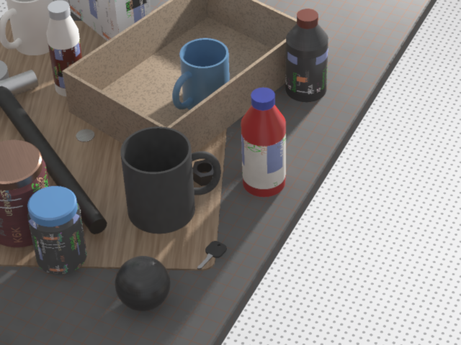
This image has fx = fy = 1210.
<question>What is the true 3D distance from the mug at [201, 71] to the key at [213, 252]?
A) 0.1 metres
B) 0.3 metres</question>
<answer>B) 0.3 metres</answer>
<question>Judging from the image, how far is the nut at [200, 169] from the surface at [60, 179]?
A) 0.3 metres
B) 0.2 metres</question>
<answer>B) 0.2 metres</answer>
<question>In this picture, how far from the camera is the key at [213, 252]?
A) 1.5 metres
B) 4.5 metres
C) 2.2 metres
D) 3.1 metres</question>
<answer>A) 1.5 metres</answer>
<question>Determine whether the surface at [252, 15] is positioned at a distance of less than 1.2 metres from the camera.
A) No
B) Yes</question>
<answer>A) No</answer>
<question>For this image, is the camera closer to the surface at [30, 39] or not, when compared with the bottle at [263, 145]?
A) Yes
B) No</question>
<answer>B) No</answer>
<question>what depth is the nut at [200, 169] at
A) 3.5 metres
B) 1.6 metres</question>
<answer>B) 1.6 metres</answer>
